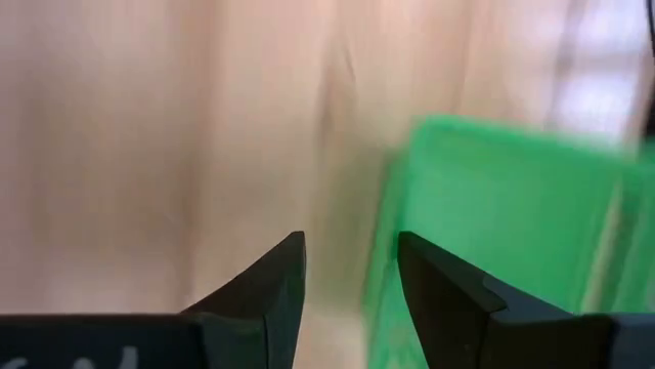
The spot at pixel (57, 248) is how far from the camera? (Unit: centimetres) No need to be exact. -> 9 cm.
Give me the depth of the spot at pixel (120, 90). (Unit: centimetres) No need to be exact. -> Estimated at 9 cm.
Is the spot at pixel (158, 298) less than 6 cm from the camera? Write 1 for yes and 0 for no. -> 0
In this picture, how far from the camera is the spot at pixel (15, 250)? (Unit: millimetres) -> The camera is 86 mm from the spot at pixel (15, 250).
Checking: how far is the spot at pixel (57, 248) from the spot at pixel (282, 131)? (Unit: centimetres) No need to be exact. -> roughly 8 cm
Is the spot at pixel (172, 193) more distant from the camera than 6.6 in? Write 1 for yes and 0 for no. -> 0
